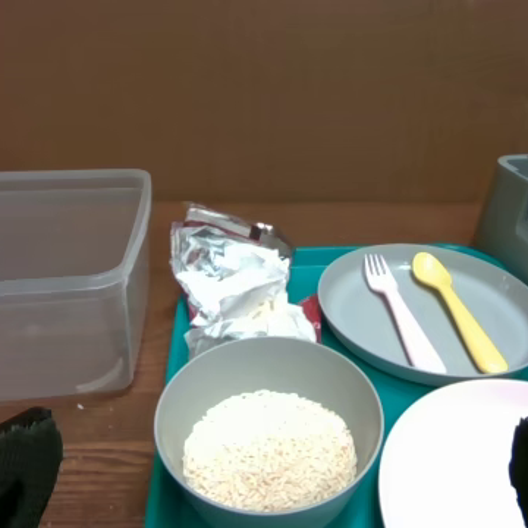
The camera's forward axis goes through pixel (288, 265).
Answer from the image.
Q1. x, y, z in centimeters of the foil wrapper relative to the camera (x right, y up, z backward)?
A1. (-4.6, 0.9, -38.8)

